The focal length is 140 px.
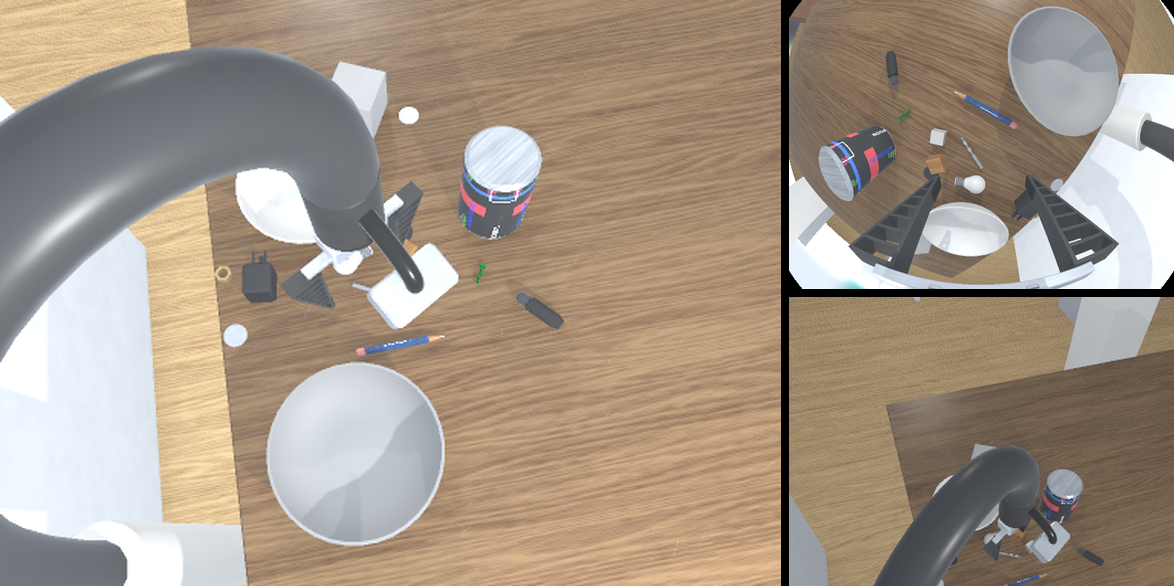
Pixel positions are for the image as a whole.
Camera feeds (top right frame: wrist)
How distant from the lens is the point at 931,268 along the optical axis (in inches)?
13.80

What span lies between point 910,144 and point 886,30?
0.644ft

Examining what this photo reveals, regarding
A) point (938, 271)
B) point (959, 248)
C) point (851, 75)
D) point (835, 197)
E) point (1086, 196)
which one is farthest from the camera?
point (1086, 196)

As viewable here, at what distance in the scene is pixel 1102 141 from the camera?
1.629 ft

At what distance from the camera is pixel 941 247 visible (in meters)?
0.222

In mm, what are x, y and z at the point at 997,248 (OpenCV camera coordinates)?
(30, 192, 215)

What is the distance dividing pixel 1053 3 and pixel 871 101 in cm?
32.8

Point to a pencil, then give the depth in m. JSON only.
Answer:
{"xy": [987, 110], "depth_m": 0.175}

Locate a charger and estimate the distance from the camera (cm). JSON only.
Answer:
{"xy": [1024, 207], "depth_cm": 19.4}

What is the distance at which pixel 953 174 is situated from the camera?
21.5 centimetres

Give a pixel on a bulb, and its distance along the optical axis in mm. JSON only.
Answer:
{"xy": [972, 183], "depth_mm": 192}

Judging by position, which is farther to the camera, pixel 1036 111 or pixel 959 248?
pixel 959 248

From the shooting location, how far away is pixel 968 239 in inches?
9.80

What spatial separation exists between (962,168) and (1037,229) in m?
0.665

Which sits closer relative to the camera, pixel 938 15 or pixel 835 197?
pixel 938 15

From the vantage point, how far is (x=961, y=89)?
0.174m

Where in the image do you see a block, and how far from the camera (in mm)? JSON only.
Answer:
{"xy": [938, 137], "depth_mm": 181}

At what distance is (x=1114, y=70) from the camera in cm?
11.8

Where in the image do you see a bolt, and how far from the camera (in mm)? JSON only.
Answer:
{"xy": [903, 115], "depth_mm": 182}

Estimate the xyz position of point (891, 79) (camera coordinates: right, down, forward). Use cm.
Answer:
(-12.4, -8.9, 15.6)

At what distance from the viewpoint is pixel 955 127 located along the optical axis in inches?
7.52

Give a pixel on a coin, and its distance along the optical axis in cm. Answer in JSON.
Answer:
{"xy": [927, 174], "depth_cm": 21.4}

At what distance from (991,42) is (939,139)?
14.5cm
